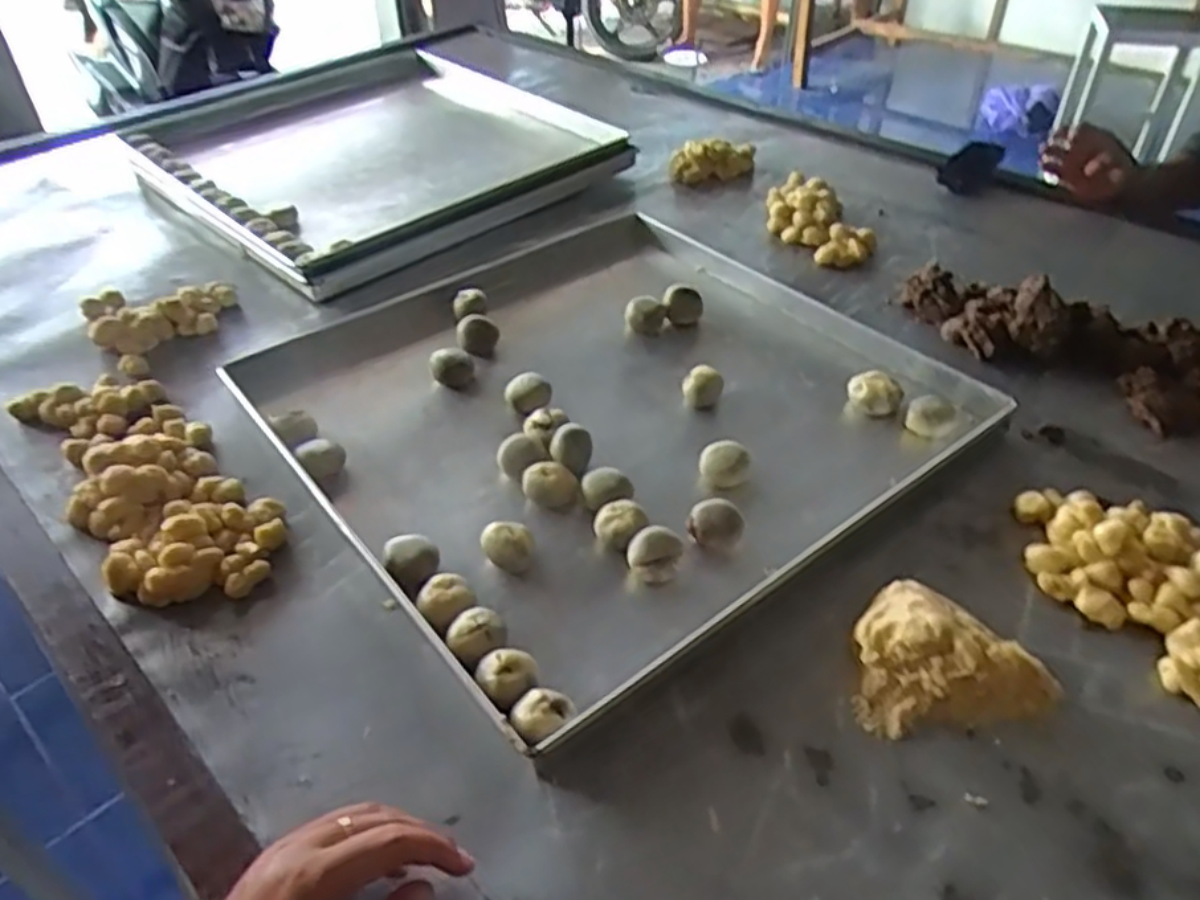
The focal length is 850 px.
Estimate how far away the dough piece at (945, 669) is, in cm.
54.1
